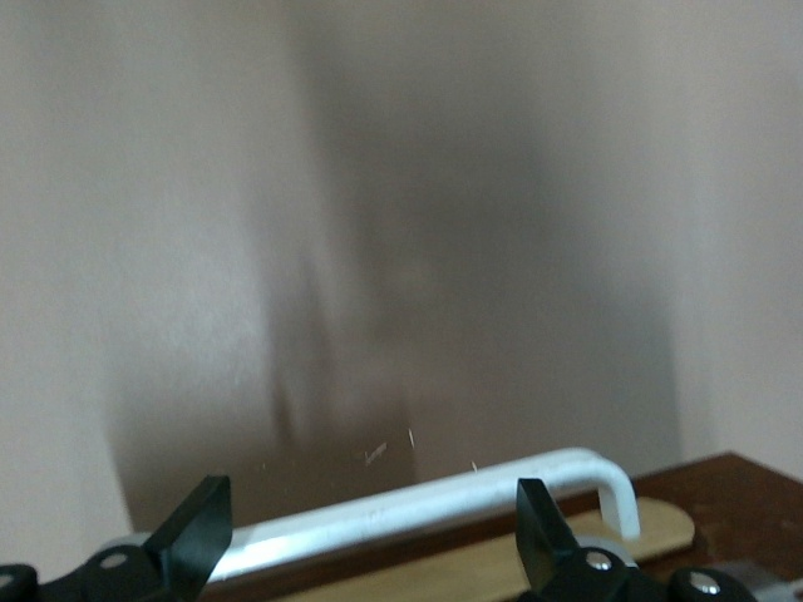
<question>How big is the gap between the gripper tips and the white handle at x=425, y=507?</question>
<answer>2 cm.</answer>
